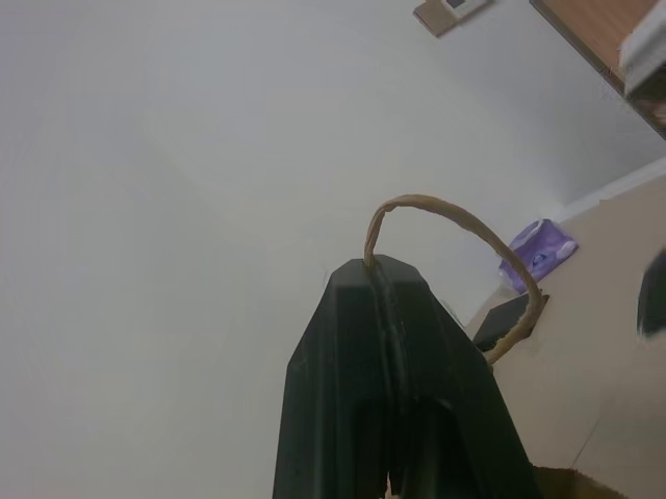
Not the pixel distance, the real one: how far is the point at (194, 134) from the point at (429, 57)?
Answer: Around 54.3 cm.
Need to know the nearer one: the point at (194, 134) or the point at (429, 57).
Answer: The point at (194, 134).
If I'm looking through this camera, how far away is the point at (127, 48)?
Answer: Around 78.8 cm.
Which of the point at (231, 167) and the point at (376, 356) is the camera farther from?
Answer: The point at (231, 167).
If I drew a straight line from the point at (240, 181) to the point at (376, 356), how long would it be?
Answer: Around 74.7 cm.
Work out how far the point at (404, 402) is from the camera's viewpoint.
Answer: Around 6.0 cm.
Straight-line distance, the point at (231, 167) to the point at (127, 48)?
Answer: Around 31.4 cm.
